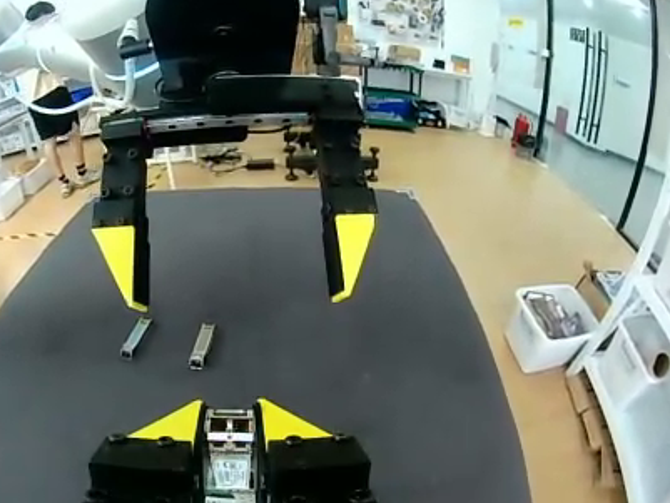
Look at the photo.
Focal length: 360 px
The small metallic optical module near (229,470) sits nine centimetres from the camera.
Between the point at (65,186) and the point at (497,249), the lens is nearest to the point at (497,249).
In terms of distance to the camera, between the point at (107,167) and the point at (114,288) the larger belongs to the point at (114,288).
Of the point at (398,325) and the point at (381,45), the one nearer the lens is the point at (398,325).
In this image, the depth of the point at (241,132) is roughly eighteen centimetres.
distance from the point at (381,45) to the small metallic optical module near (229,470) is roughly three hundred ninety-six centimetres
